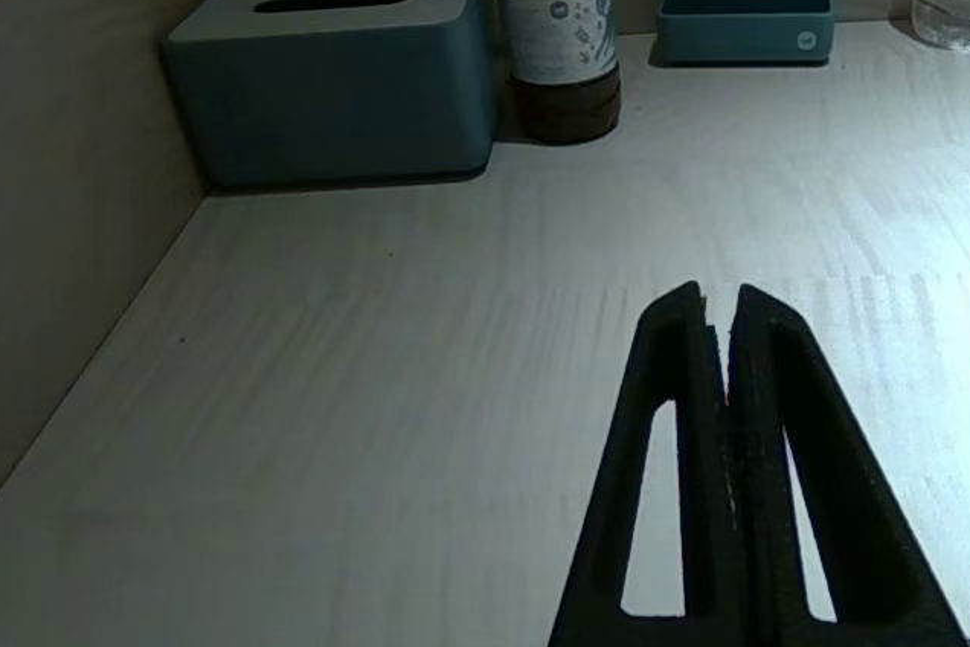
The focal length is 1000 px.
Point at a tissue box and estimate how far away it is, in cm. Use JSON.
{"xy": [325, 64], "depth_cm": 51.4}
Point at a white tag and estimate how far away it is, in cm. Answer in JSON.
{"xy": [555, 26], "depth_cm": 54.0}
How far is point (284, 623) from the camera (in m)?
0.32
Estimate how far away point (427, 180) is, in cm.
56.1
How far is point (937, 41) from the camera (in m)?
0.67
